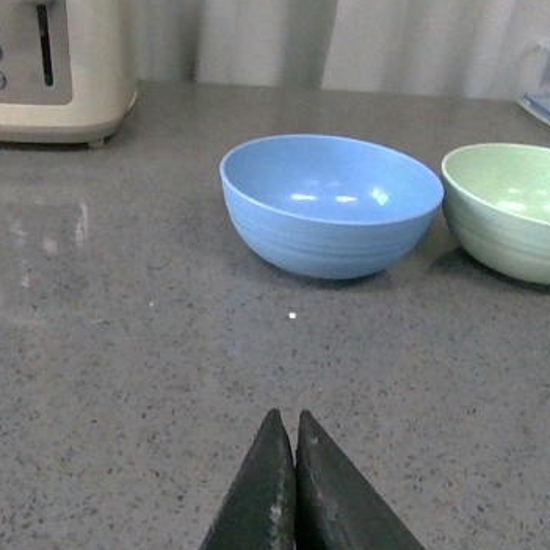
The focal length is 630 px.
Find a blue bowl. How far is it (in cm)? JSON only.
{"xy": [331, 206], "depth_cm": 43.5}
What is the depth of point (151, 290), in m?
0.37
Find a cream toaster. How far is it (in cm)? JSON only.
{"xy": [28, 27], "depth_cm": 47.4}
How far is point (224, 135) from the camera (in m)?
0.60
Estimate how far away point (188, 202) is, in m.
0.47
